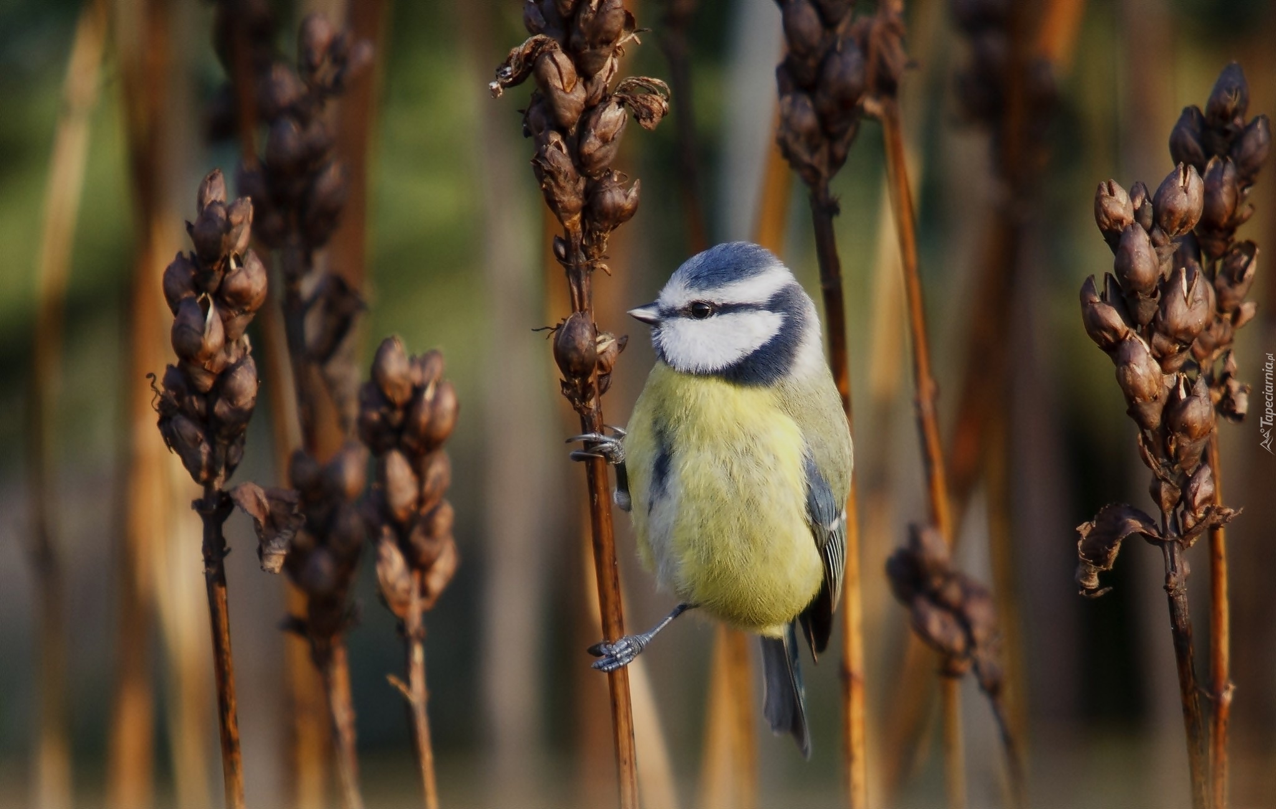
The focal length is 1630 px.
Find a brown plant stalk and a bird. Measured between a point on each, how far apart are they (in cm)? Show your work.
Brown plant stalk: pixel (319, 346), depth ≈ 34.2 cm
Bird: pixel (736, 467), depth ≈ 36.0 cm
Gap across the image ≈ 9.2 cm
Depth gap = 36.0 - 34.2 = 1.8 cm
Straight-line distance = √(gap across the image² + depth gap²) = √(9.2² + 1.8²) = 9.4 cm
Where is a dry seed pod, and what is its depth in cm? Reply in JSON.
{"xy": [393, 576], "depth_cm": 30.6}
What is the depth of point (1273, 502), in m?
0.419
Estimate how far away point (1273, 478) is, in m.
0.414
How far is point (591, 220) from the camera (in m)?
0.277
